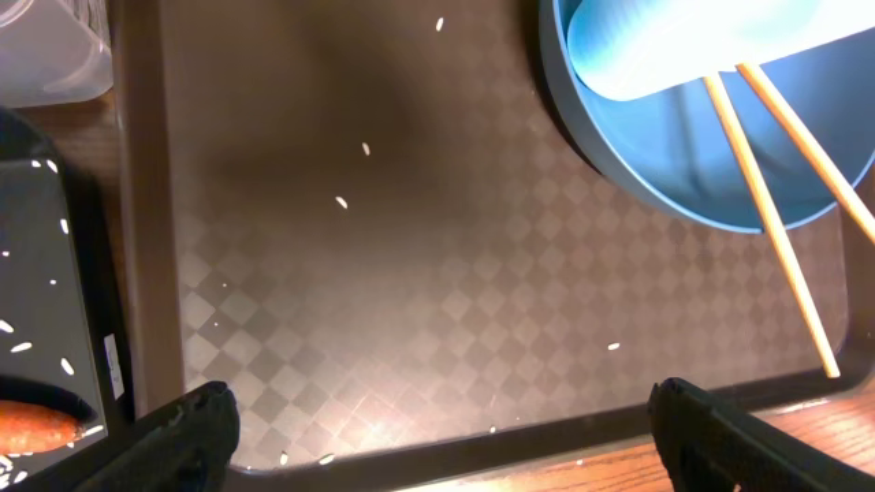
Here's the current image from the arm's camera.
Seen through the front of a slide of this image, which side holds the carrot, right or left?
left
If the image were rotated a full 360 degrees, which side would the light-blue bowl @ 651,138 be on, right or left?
right
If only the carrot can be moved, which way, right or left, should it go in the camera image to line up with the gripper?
right
